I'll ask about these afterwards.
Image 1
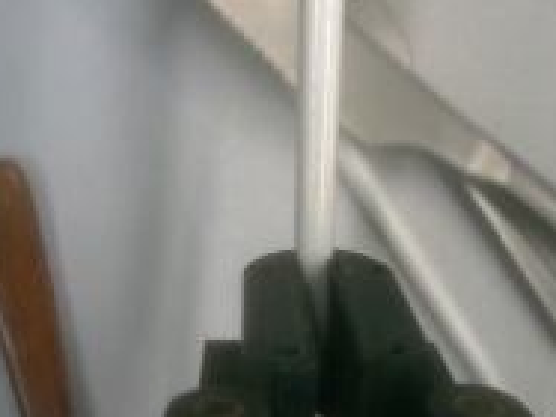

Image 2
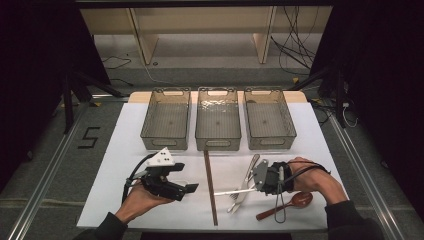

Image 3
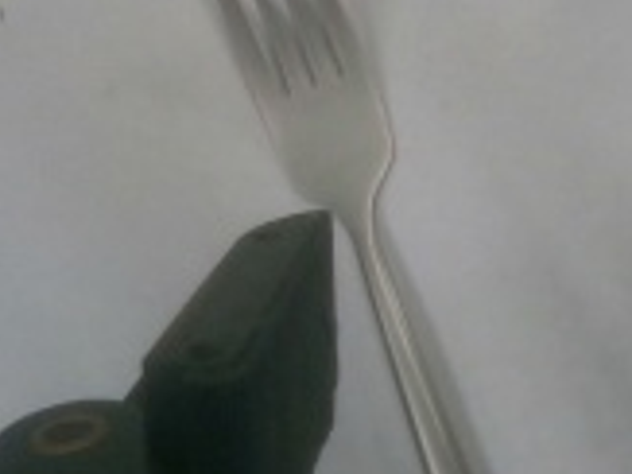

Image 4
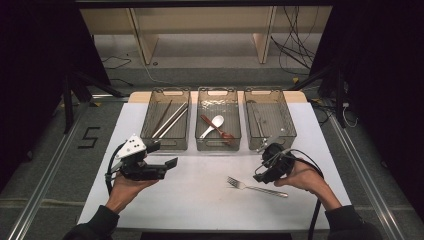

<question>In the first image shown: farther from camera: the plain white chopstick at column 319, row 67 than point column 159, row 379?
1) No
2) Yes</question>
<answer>1)</answer>
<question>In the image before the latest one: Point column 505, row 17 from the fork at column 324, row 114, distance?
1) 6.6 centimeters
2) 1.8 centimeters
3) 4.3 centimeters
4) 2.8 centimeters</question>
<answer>3)</answer>
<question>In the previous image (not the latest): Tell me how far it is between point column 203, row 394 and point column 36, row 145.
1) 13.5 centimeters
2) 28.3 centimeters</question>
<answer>1)</answer>
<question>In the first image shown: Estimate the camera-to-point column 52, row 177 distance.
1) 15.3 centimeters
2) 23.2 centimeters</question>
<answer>1)</answer>
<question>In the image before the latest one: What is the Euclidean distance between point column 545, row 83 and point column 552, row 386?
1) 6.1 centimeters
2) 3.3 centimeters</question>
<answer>1)</answer>
